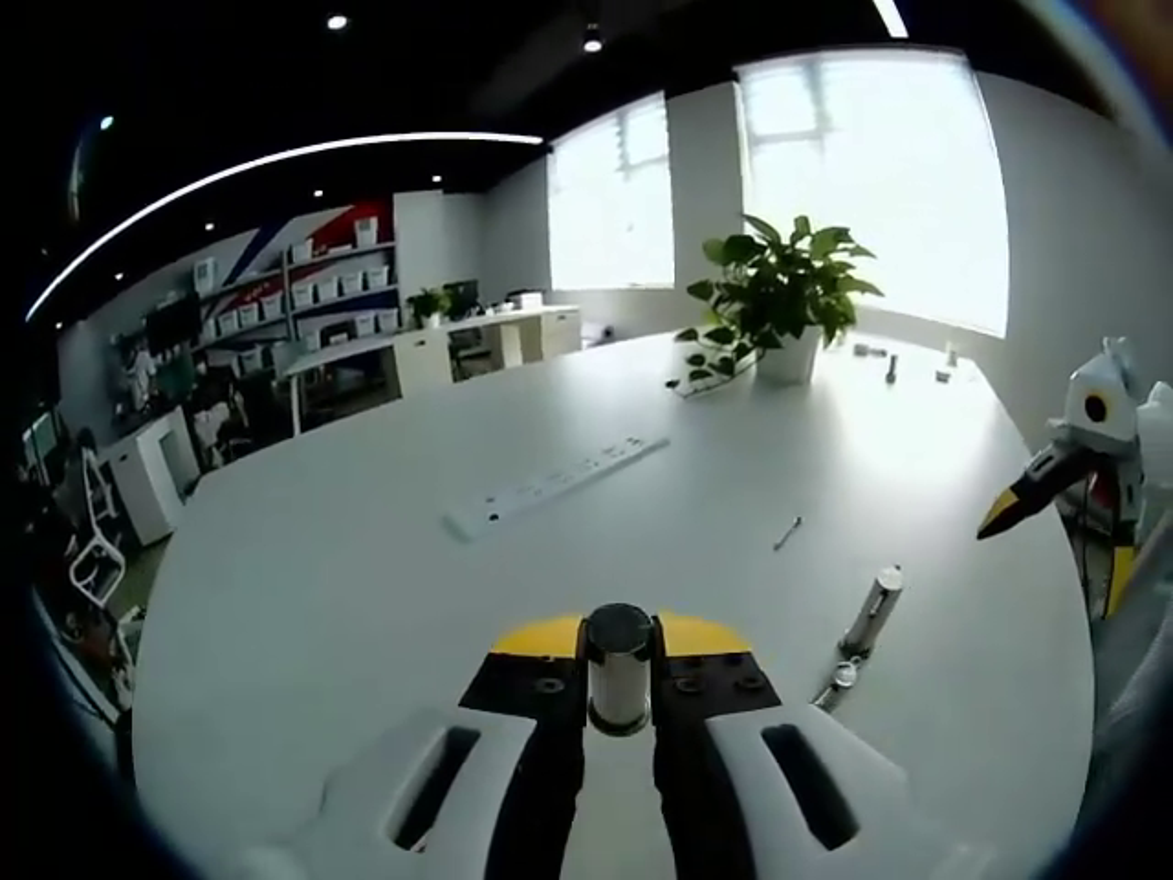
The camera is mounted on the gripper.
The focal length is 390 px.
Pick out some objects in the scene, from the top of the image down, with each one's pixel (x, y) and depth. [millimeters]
white storage bin: [365, 228]; 3781 mm
white storage bin: [376, 277]; 4132 mm
white storage bin: [327, 288]; 3692 mm
white storage bin: [301, 292]; 3451 mm
green potted plant: [772, 299]; 667 mm
green potted plant: [427, 307]; 2869 mm
white storage bin: [387, 319]; 4400 mm
white desk: [413, 360]; 2526 mm
white power strip: [488, 512]; 377 mm

